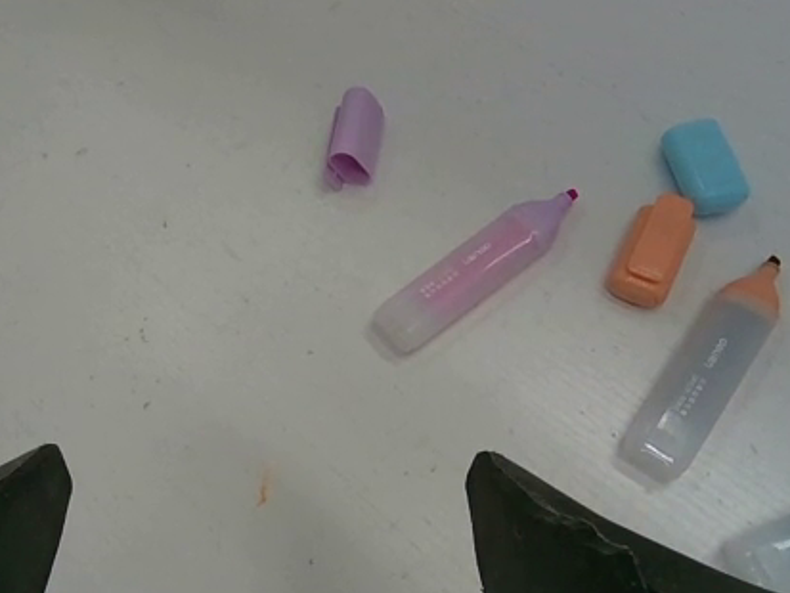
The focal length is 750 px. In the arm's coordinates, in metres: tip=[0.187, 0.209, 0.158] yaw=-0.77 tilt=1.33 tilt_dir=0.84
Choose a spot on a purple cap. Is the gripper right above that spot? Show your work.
Purple cap: pixel (358, 127)
Where the gripper would land: (334, 591)
Gap right in the image ≈ 0.016 m
Gap up in the image ≈ 0.196 m
Image right, in the arm's axes = (cos(yaw), sin(yaw)) = (cos(-0.77), sin(-0.77)) = (0.718, -0.696)
Image up, in the arm's axes = (-sin(yaw), cos(yaw)) = (0.696, 0.718)
Move = gap right × image right + gap up × image up = 0.016 × (0.718, -0.696) + 0.196 × (0.696, 0.718) = (0.148, 0.130) m
New position = tip + move = (0.187, 0.209) + (0.148, 0.130) = (0.335, 0.339) m
Distance to move = √(0.148² + 0.130²) = 0.197 m
Lined up (within 0.02 m)? 0.197 ≥ 0.02, so no
